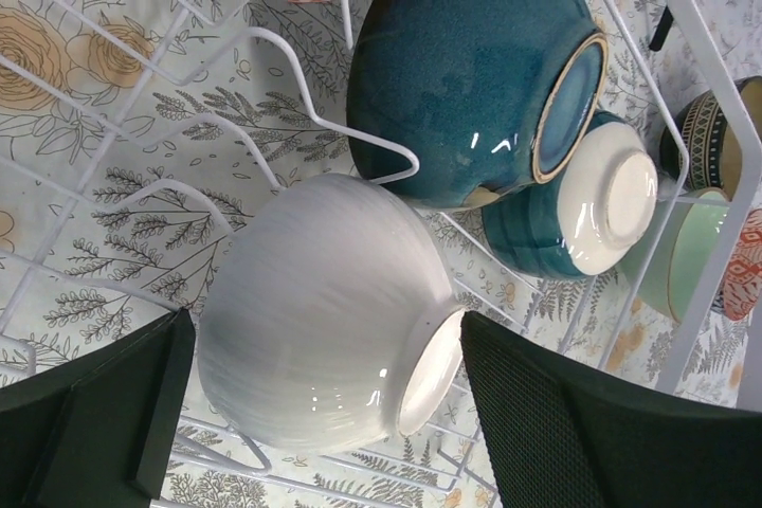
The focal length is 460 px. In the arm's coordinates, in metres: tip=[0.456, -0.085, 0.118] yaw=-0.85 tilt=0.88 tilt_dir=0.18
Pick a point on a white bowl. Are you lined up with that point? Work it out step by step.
White bowl: pixel (326, 307)
Where the gripper would land if lowered vertically: (325, 316)
Offset right in the image ≈ -0.002 m
Offset up in the image ≈ 0.004 m
Image right, in the arm's axes = (cos(yaw), sin(yaw)) = (cos(-0.85), sin(-0.85)) = (0.660, -0.751)
Image up, in the arm's axes = (-sin(yaw), cos(yaw)) = (0.751, 0.660)
Move = offset right × image right + offset up × image up = -0.002 × (0.660, -0.751) + 0.004 × (0.751, 0.660) = (0.002, 0.004) m
Target = tip + move = (0.456, -0.085) + (0.002, 0.004) = (0.458, -0.081) m
Length of the move = √(0.002² + 0.004²) = 0.004 m
Lined up (within 0.02 m)? 0.004 < 0.02, so yes
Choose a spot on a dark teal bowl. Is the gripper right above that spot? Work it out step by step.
Dark teal bowl: pixel (465, 86)
Where the gripper would land if lowered vertically: (325, 316)
Offset right in the image ≈ 0.055 m
Offset up in the image ≈ 0.078 m
Image right, in the arm's axes = (cos(yaw), sin(yaw)) = (cos(-0.85), sin(-0.85)) = (0.660, -0.751)
Image up, in the arm's axes = (-sin(yaw), cos(yaw)) = (0.751, 0.660)
Move = offset right × image right + offset up × image up = 0.055 × (0.660, -0.751) + 0.078 × (0.751, 0.660) = (0.095, 0.010) m
Target = tip + move = (0.456, -0.085) + (0.095, 0.010) = (0.551, -0.075) m
Length of the move = √(0.095² + 0.010²) = 0.096 m
Lined up (within 0.02 m)? 0.096 ≥ 0.02, so no
